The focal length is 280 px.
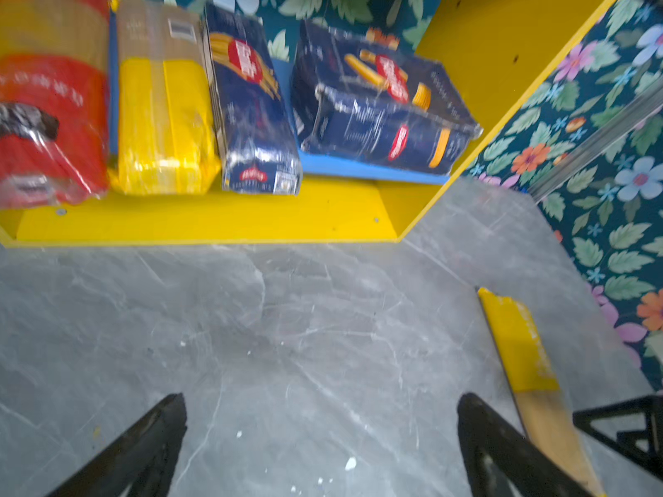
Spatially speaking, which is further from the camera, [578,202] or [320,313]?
[578,202]

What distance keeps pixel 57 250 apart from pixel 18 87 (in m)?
0.200

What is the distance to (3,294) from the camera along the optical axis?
0.850ft

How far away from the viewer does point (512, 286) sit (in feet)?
1.792

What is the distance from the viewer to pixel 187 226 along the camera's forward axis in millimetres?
355

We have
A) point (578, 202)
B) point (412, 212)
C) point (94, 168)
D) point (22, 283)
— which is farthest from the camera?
point (578, 202)

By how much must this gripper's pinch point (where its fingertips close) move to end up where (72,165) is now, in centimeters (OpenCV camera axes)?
(-15.4, -10.0, 7.1)

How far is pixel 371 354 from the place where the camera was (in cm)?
36.4

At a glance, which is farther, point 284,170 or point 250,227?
point 250,227

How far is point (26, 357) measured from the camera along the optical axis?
24.1 centimetres

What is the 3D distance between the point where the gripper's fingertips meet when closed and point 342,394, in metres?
0.255

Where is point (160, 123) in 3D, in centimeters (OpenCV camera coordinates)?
(-12.6, -8.6, 20.2)

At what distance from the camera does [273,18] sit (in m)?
0.447

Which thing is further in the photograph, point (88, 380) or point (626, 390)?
point (626, 390)

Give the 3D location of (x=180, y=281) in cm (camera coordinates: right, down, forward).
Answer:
(-18.1, 3.7, 32.6)

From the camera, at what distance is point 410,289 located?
1.472ft

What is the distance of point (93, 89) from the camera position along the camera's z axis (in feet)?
0.663

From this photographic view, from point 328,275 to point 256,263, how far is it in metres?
0.104

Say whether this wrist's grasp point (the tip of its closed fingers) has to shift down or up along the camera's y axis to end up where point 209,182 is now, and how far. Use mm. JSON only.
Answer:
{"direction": "up", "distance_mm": 101}

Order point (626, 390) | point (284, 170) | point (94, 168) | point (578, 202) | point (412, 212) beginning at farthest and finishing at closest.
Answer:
1. point (578, 202)
2. point (626, 390)
3. point (412, 212)
4. point (284, 170)
5. point (94, 168)

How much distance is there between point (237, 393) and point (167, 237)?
19.4 cm

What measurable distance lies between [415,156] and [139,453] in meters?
0.326

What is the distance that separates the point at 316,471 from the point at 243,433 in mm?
82

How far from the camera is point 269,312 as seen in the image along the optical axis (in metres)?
0.345

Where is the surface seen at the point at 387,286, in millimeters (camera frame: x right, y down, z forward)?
(86, 56, 435)

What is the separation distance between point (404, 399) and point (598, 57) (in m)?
0.705

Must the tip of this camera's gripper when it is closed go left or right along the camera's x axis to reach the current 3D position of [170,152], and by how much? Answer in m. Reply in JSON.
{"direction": "left", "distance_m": 0.111}
